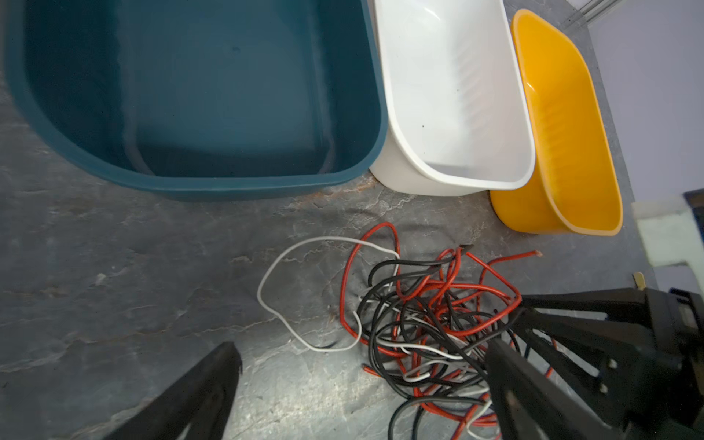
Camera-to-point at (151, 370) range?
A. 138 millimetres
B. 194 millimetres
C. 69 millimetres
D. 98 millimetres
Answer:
A
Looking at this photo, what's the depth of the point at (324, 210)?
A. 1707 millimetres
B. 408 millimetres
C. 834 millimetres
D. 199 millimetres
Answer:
D
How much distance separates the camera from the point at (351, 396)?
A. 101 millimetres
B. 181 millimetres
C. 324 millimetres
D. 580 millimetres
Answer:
B
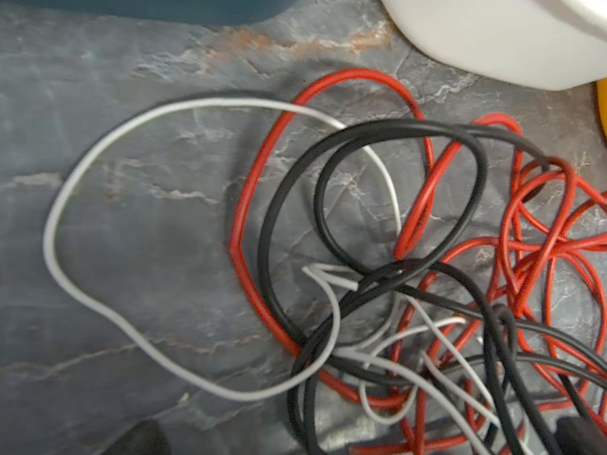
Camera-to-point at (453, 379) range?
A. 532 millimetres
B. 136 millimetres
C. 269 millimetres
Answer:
B
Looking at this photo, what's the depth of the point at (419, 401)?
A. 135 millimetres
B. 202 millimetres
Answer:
A
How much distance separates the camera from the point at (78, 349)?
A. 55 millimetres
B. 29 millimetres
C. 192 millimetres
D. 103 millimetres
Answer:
D
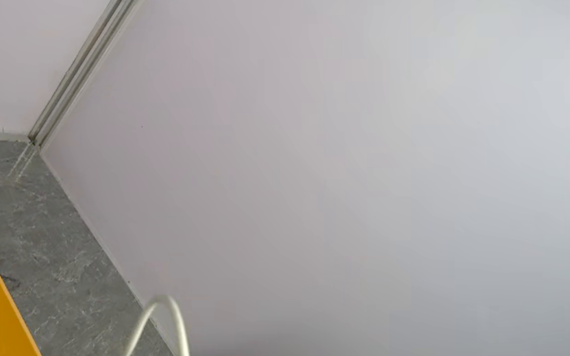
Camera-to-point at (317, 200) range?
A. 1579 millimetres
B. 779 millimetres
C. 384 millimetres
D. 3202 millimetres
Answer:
B
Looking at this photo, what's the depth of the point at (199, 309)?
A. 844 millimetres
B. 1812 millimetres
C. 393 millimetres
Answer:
A
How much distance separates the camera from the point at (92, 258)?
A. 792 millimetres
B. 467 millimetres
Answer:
A
